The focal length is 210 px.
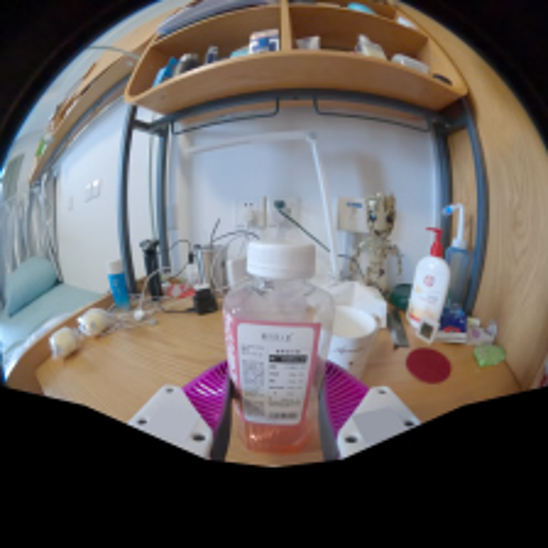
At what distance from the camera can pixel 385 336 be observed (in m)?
0.332

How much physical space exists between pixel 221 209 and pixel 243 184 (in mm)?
94

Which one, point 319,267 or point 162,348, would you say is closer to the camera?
point 162,348

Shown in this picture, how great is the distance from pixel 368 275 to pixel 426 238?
0.266 m

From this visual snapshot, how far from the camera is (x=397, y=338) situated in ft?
1.040

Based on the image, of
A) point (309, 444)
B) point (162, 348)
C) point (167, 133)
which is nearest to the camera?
point (309, 444)

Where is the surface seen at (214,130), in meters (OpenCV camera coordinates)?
(-0.180, -0.422, 0.513)

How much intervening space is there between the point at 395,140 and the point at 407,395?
59.4cm

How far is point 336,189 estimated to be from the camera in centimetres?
50.9

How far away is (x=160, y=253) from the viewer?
2.000ft

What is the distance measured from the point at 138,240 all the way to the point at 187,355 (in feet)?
1.868

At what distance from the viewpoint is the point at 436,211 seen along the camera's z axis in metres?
0.458

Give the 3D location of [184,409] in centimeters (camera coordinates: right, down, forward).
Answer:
(-4.1, 6.3, 7.7)

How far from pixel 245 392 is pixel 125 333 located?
36.7cm

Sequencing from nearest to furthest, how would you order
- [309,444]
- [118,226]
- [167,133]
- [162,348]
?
[309,444] < [162,348] < [118,226] < [167,133]

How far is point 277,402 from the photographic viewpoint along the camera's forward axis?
10.9 centimetres

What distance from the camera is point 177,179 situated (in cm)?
57.7

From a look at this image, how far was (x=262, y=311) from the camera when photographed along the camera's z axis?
3.89 inches

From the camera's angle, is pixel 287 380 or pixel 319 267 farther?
pixel 319 267

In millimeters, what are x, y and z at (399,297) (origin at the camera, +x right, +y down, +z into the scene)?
(285, 55, 427)

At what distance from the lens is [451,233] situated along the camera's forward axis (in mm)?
423

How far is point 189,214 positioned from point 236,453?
2.028 feet
